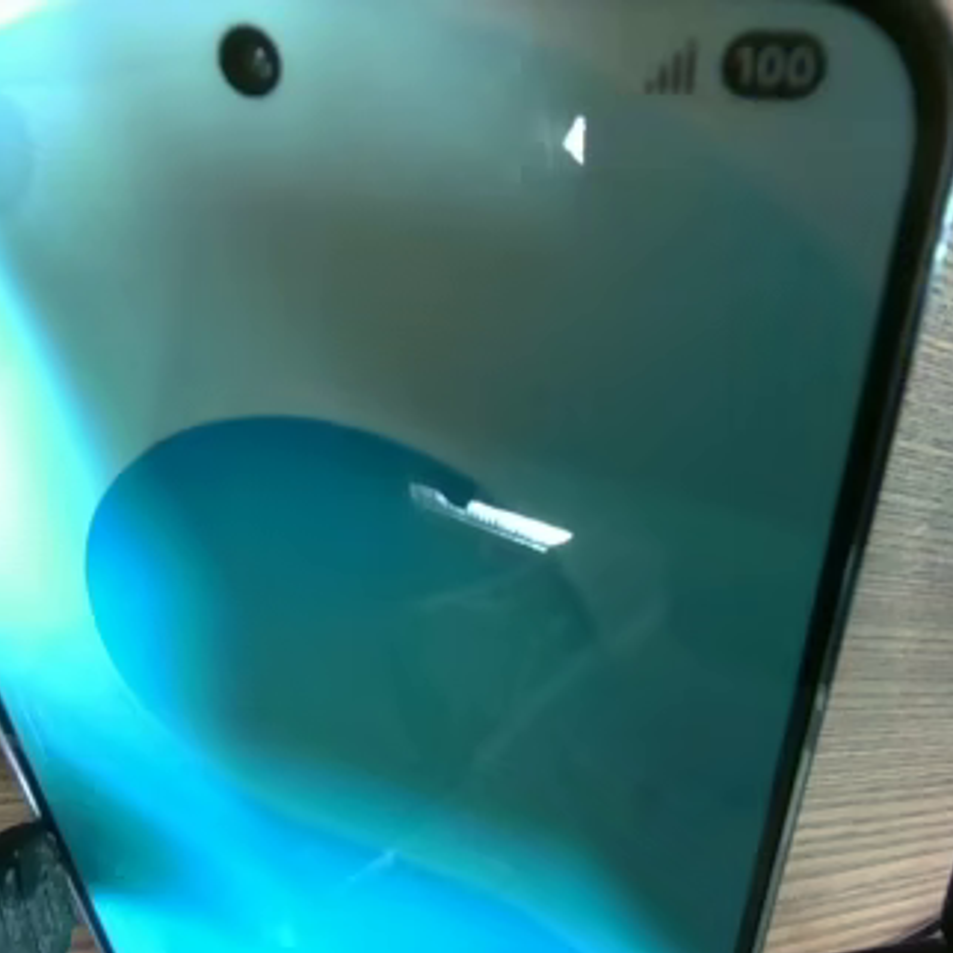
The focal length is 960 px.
What two moves in the plane normal to the approach direction would put the TCP in line with the phone? Report lengths in mm. Digits only. Count left and up as positive. [+9, +59]
